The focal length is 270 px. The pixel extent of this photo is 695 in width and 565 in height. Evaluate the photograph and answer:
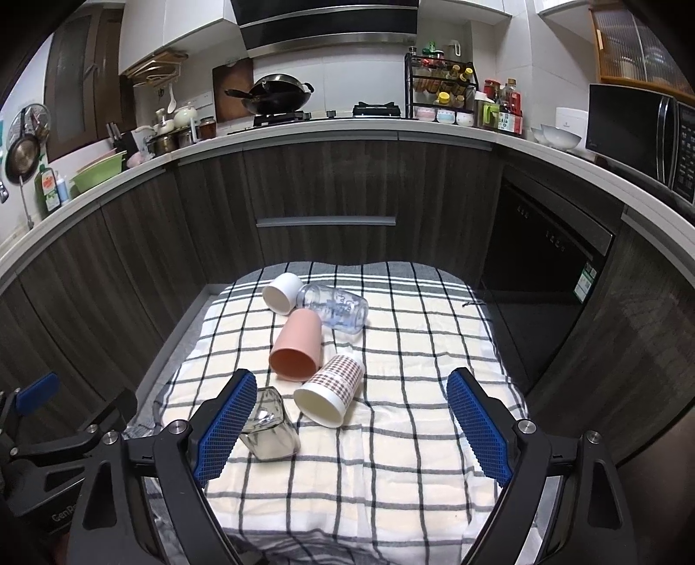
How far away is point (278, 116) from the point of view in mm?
993

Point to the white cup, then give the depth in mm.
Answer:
(282, 294), 494 mm

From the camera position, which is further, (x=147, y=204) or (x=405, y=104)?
(x=405, y=104)

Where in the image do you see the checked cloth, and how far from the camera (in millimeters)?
(391, 435), 327 millimeters

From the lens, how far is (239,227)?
1.12 meters

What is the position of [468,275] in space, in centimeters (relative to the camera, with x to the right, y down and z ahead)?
(54.4, -10.7, 116.2)

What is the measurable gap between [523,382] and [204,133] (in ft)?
6.32

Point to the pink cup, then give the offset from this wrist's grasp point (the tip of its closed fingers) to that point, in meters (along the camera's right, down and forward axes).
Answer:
[298,346], offset (-0.077, 0.031, 0.240)

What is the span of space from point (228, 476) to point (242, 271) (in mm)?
1141

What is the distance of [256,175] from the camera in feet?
3.15

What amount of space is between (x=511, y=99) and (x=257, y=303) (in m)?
1.15

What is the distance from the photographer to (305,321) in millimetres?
425

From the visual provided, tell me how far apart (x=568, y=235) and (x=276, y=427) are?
0.72 meters

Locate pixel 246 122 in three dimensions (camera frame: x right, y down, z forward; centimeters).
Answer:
(-62.9, -105.0, 125.4)

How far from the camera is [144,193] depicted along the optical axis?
2.570ft

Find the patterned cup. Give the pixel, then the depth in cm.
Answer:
[330, 393], 31.2 cm

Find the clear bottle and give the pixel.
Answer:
[335, 308]

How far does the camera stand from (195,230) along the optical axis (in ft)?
3.72

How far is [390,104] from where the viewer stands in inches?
37.04

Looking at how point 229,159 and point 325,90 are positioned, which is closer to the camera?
point 229,159

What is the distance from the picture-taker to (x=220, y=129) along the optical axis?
1.27 metres

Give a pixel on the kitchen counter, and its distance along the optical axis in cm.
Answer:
(348, 126), 80.4 cm

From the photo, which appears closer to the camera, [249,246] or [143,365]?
[143,365]
